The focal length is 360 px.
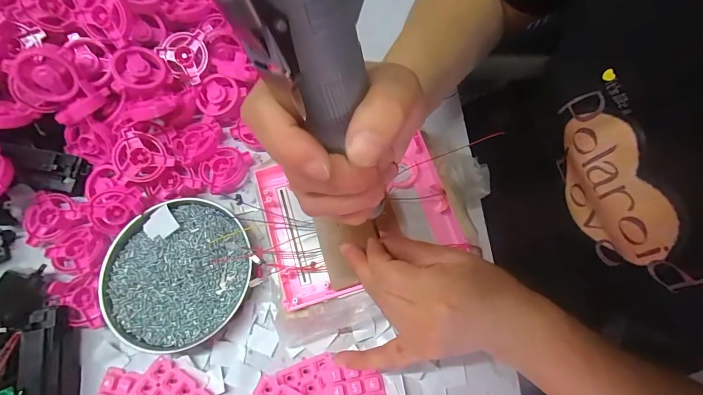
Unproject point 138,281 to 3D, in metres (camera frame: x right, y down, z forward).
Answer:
(-0.198, 0.078, 0.332)

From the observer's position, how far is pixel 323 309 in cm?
30.3

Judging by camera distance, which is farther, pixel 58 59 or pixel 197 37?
pixel 197 37

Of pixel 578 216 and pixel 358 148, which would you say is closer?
pixel 358 148

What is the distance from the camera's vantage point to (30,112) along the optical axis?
13.99 inches

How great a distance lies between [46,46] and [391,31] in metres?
0.424

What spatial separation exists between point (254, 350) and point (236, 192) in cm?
15.7

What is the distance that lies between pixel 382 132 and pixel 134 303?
302 mm

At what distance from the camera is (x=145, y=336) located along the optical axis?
0.314 metres

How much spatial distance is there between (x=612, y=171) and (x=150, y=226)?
15.04 inches

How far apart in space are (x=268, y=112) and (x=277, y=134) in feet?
0.034

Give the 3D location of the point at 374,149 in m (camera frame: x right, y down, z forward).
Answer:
(0.010, -0.020, 0.149)

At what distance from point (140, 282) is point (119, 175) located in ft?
0.351

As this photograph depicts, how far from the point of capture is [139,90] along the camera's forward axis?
36.0cm

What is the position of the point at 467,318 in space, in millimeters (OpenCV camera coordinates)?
(75, 79, 232)

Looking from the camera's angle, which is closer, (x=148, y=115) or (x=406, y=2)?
(x=148, y=115)

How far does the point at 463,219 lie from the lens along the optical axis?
324mm

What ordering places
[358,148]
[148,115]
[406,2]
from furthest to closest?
[406,2] > [148,115] > [358,148]

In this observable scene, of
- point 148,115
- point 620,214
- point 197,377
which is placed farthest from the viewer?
point 148,115

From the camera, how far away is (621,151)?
0.736ft

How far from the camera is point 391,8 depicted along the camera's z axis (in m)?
0.524

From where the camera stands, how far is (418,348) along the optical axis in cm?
24.9

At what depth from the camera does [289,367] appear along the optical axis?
311 millimetres
